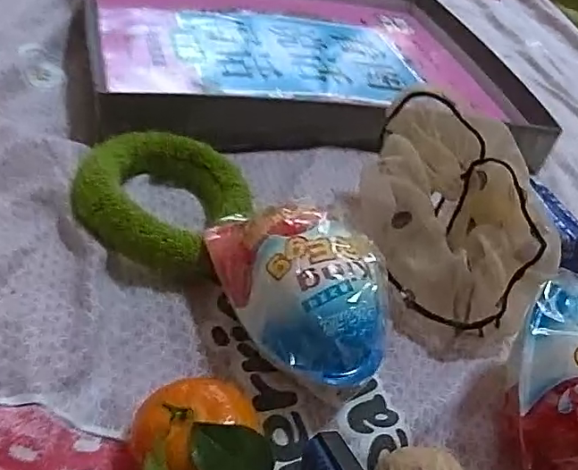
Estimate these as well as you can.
Prompt: Distance of the blue toy egg at pixel <307, 298> from the lens in centimeters?
Response: The camera sees the blue toy egg at pixel <307, 298> at a depth of 16.4 cm.

Prompt: Distance of the red toy egg at pixel <575, 397> from the lens in centimeters?
Response: The camera sees the red toy egg at pixel <575, 397> at a depth of 14.9 cm.

Prompt: Distance of the surface at <481, 209> from the lens in centimeters?
Response: The camera sees the surface at <481, 209> at a depth of 22.9 cm.

Prompt: Distance of the shallow box at pixel <517, 102> from the lens in centimeters?
Response: The camera sees the shallow box at pixel <517, 102> at a depth of 38.3 cm.

Prompt: Distance of the beige scrunchie at pixel <459, 218> from the lens in centimeters?
Response: The camera sees the beige scrunchie at pixel <459, 218> at a depth of 23.3 cm.

Prompt: Distance of the surface at <8, 220> from the lens in centimeters?
Response: The camera sees the surface at <8, 220> at a depth of 19.8 cm.

Prompt: I want the one farther from the camera, the surface at <87, 205> or the surface at <364, 360>.
Response: Of the surface at <87, 205> and the surface at <364, 360>, the more distant from the viewpoint is the surface at <87, 205>.

Prompt: Distance from the red toy egg at pixel <575, 397> to the shallow box at pixel <517, 102> in centimeters?
Response: In the real scene, the shallow box at pixel <517, 102> and the red toy egg at pixel <575, 397> are separated by 28.8 cm, point to point.

